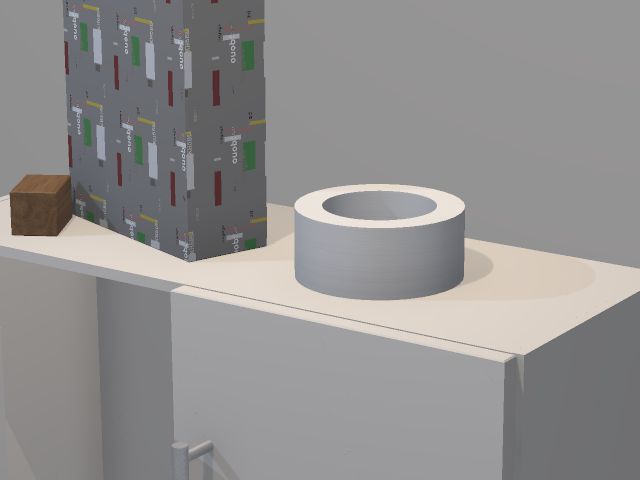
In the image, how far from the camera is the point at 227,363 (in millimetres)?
1298

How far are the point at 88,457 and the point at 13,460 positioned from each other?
0.092m

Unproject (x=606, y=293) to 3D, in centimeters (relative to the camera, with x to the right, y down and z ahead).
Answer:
(18.5, 3.5, 130.0)

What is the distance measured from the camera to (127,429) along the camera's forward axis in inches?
65.20

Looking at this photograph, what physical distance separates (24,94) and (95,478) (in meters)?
3.244

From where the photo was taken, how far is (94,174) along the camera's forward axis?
1.454 meters

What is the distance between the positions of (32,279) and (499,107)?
9.968 ft

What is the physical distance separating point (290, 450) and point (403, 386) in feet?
0.342

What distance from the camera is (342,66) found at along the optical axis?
460.0cm

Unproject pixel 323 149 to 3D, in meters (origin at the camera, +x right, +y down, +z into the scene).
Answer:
(0.008, -0.210, 4.666)

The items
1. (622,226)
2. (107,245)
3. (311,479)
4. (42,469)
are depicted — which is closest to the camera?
(311,479)

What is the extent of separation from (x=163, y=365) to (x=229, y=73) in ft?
1.123

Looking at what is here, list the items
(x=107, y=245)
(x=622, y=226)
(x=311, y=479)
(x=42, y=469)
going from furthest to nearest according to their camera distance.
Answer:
(x=622, y=226)
(x=42, y=469)
(x=107, y=245)
(x=311, y=479)

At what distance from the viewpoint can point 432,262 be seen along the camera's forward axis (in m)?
1.292

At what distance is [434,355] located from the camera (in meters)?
1.202

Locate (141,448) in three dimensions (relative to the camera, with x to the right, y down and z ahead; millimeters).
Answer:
(-146, 171, 1652)

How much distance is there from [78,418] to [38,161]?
10.747 ft

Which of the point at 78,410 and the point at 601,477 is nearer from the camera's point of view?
the point at 601,477

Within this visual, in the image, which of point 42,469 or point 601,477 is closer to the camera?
point 601,477

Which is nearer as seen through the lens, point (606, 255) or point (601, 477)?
point (601, 477)

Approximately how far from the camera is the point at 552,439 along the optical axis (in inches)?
48.48

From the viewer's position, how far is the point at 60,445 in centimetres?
163.2

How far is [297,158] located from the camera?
468.9 centimetres
